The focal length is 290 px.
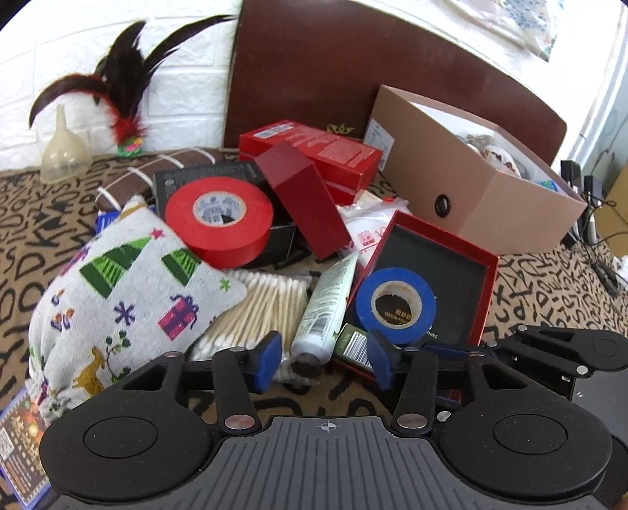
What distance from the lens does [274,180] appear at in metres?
0.193

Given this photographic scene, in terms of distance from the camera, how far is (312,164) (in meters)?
0.188

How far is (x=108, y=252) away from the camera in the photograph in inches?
4.74

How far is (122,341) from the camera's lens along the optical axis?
0.112 meters

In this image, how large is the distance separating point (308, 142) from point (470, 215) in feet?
0.602

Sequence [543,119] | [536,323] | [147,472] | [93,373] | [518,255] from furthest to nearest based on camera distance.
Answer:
[543,119] > [518,255] > [536,323] > [93,373] > [147,472]

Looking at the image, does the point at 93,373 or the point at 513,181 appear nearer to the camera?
the point at 93,373

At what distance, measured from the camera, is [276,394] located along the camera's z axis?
6.56 inches

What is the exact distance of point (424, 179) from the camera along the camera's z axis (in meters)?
0.325

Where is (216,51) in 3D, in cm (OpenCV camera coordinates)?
(-14.7, -29.0, 29.7)

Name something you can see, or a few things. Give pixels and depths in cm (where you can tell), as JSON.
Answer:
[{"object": "red tape roll", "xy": [220, 218], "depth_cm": 17.7}, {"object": "card pack", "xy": [20, 443]}, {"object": "funnel", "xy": [65, 151]}, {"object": "brown headboard", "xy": [373, 67], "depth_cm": 36.7}, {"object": "white tube", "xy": [324, 310], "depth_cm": 18.4}, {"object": "Christmas-print pouch", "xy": [118, 298], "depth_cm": 11.5}]

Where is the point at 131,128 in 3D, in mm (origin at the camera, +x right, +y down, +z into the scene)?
(-272, -193, 312)

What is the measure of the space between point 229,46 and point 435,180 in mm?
324

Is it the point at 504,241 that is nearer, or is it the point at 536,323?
the point at 536,323

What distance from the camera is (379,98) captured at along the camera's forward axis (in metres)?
0.394

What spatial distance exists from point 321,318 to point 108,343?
0.403ft

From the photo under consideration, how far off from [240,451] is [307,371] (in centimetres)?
11.7

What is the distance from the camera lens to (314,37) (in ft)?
1.029
